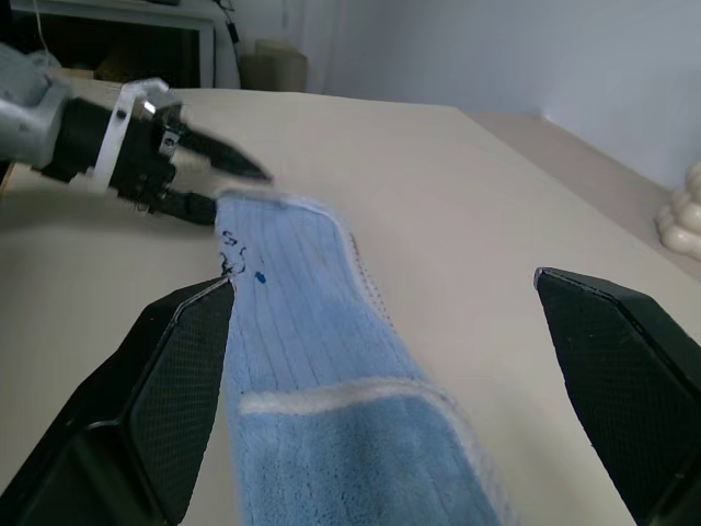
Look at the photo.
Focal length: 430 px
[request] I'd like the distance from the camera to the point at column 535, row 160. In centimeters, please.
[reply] 60.3 cm
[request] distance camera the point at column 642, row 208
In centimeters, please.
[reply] 53.5 cm
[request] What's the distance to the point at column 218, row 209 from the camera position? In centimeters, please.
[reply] 33.0 cm
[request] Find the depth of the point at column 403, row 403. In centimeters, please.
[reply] 20.4 cm
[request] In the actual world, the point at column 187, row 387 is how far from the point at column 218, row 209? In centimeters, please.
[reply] 27.5 cm
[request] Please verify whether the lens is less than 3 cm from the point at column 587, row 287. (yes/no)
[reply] no
